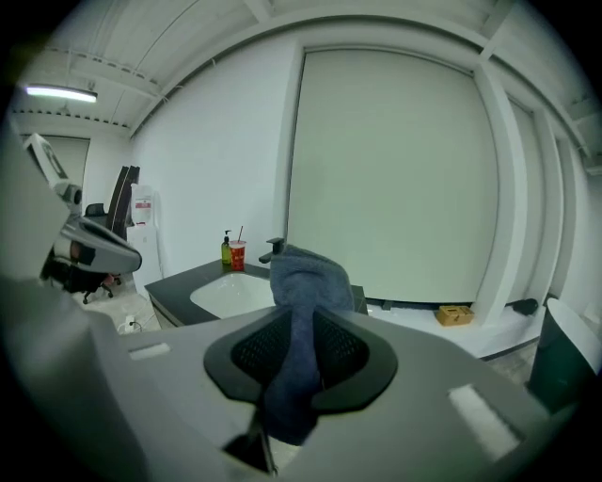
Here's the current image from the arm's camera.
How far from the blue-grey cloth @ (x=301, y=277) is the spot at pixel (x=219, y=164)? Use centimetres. 107.0 cm
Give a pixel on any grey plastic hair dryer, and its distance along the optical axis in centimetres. Not found
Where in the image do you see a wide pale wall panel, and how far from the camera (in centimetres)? (x=395, y=169), 68.1 cm
